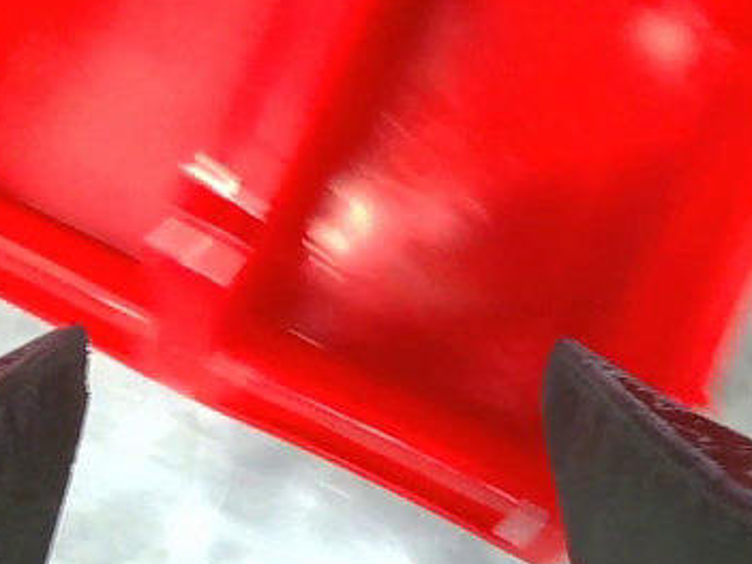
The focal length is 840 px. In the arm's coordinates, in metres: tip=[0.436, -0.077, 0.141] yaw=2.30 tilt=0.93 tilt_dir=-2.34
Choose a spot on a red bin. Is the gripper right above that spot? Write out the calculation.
Red bin: pixel (337, 67)
Going straight down, the gripper lands at: (368, 328)
Gap right in the image ≈ -0.003 m
Gap up in the image ≈ 0.070 m
Image right, in the arm's axes = (cos(yaw), sin(yaw)) = (cos(2.30), sin(2.30)) = (-0.666, 0.746)
Image up, in the arm's axes = (-sin(yaw), cos(yaw)) = (-0.746, -0.666)
Move = gap right × image right + gap up × image up = -0.003 × (-0.666, 0.746) + 0.070 × (-0.746, -0.666) = (-0.050, -0.049) m
Goal = tip + move = (0.436, -0.077) + (-0.050, -0.049) = (0.386, -0.126) m
Distance to move = √((-0.050)² + (-0.049)²) = 0.070 m
Lined up (within 0.02 m)? 0.070 ≥ 0.02, so no
